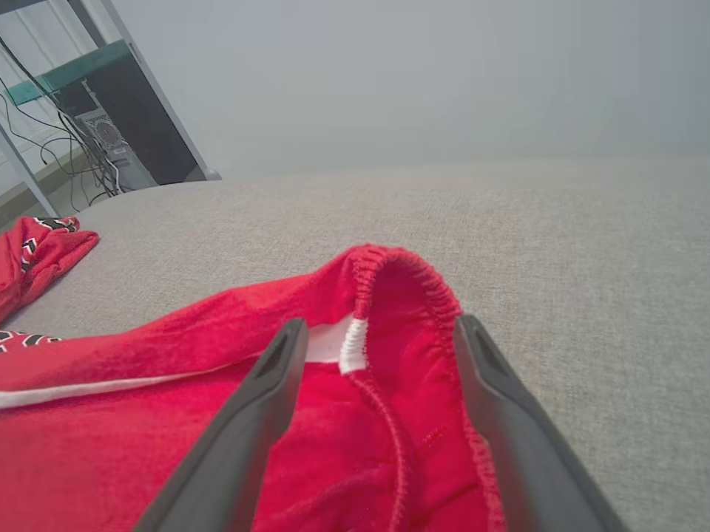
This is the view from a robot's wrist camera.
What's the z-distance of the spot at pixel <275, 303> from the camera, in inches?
5.5 inches.
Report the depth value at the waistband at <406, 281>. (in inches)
5.3 inches.
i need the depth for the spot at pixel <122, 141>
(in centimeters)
109.2 centimeters.
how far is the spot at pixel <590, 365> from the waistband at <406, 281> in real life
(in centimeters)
8.9 centimeters.
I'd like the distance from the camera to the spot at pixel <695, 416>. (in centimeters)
12.4 centimeters.
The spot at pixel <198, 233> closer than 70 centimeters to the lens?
Yes.
